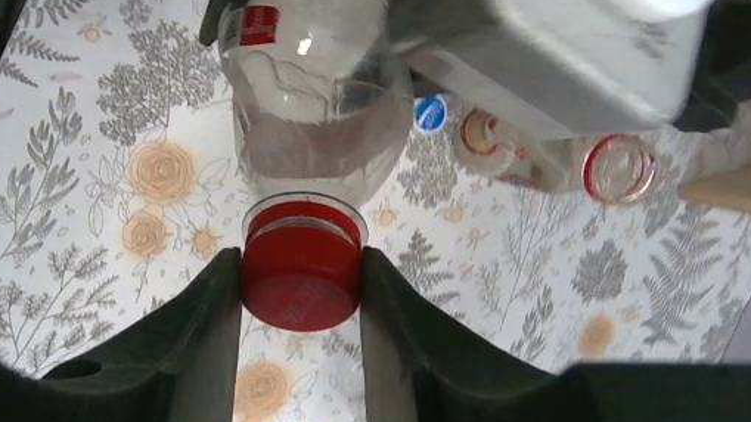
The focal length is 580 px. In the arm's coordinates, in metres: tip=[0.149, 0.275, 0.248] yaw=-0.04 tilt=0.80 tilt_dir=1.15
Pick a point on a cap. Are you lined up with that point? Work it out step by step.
Cap: at (304, 238)
Spot straight below the gripper: (302, 260)
Gap right in the picture ≈ -0.004 m
Gap up in the picture ≈ 0.010 m
Picture right, in the arm's axes = (cos(yaw), sin(yaw)) = (cos(-0.04), sin(-0.04)) = (0.999, -0.040)
Picture up, in the arm's axes = (-sin(yaw), cos(yaw)) = (0.040, 0.999)
Move = gap right × picture right + gap up × picture up = -0.004 × (0.999, -0.040) + 0.010 × (0.040, 0.999) = (-0.004, 0.010) m
New position = tip + move = (0.149, 0.275) + (-0.004, 0.010) = (0.145, 0.285) m
Distance to move = √((-0.004)² + 0.010²) = 0.011 m
Lined up (within 0.02 m)? 0.011 < 0.02, so yes
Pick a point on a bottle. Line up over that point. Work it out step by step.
Bottle: at (613, 165)
Spot straight below the gripper: (302, 260)
Gap right in the picture ≈ 0.214 m
Gap up in the picture ≈ 0.007 m
Picture right, in the arm's axes = (cos(yaw), sin(yaw)) = (cos(-0.04), sin(-0.04)) = (0.999, -0.040)
Picture up, in the arm's axes = (-sin(yaw), cos(yaw)) = (0.040, 0.999)
Move = gap right × picture right + gap up × picture up = 0.214 × (0.999, -0.040) + 0.007 × (0.040, 0.999) = (0.214, -0.002) m
New position = tip + move = (0.149, 0.275) + (0.214, -0.002) = (0.363, 0.273) m
Distance to move = √(0.214² + (-0.002)²) = 0.214 m
Lined up before moving (within 0.02 m)? 0.214 ≥ 0.02, so no
